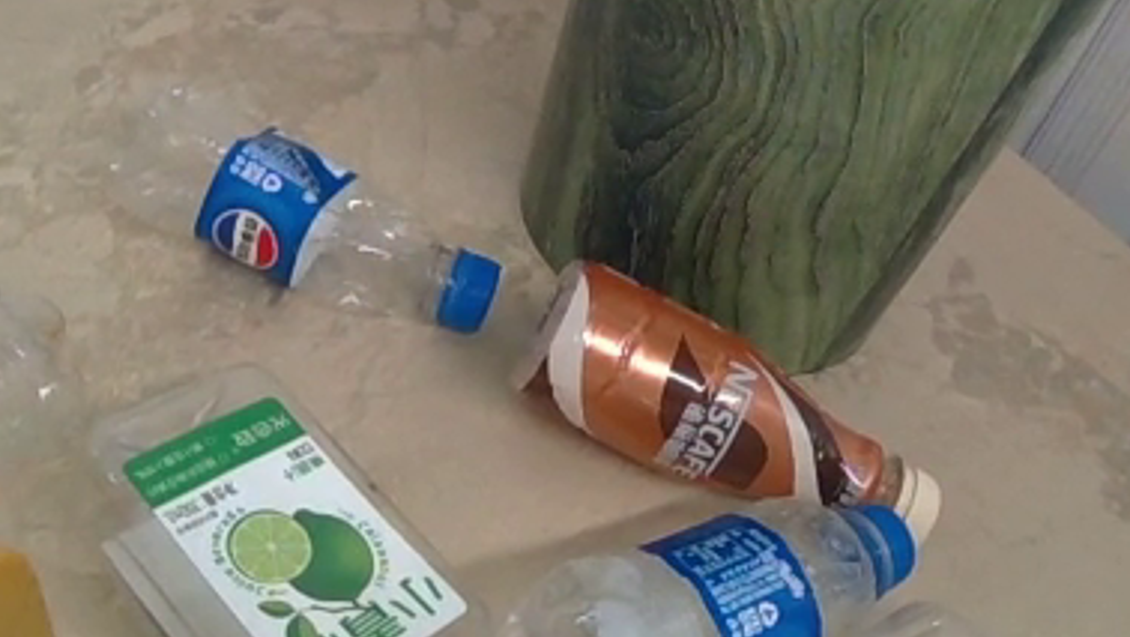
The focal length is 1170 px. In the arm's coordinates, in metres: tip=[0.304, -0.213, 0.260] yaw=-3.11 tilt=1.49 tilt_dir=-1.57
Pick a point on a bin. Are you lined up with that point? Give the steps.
Bin: pixel (856, 55)
Spot straight below the gripper: below the image
Offset right in the image ≈ 0.109 m
Offset up in the image ≈ 0.297 m
Image right, in the arm's axes = (cos(yaw), sin(yaw)) = (cos(-3.11), sin(-3.11)) = (-1.000, -0.032)
Image up, in the arm's axes = (-sin(yaw), cos(yaw)) = (0.032, -1.000)
Move = offset right × image right + offset up × image up = 0.109 × (-1.000, -0.032) + 0.297 × (0.032, -1.000) = (-0.099, -0.300) m
Goal = tip + move = (0.304, -0.213) + (-0.099, -0.300) = (0.205, -0.513) m
Distance to move = √((-0.099)² + (-0.300)²) = 0.316 m
Lined up (within 0.02 m)? 0.316 ≥ 0.02, so no
